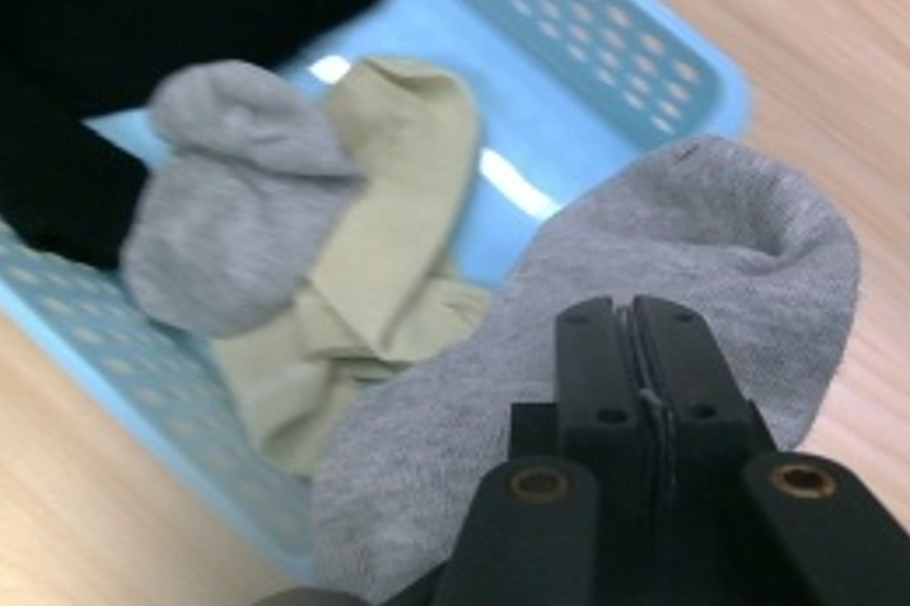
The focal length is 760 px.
What's the minimum gripper opening that fits around the grey sock at (250,190)? -> My estimate is 3.1 in.
For this image, determine the depth of the black garment at (29,36). -> I'd say 12.7 in.
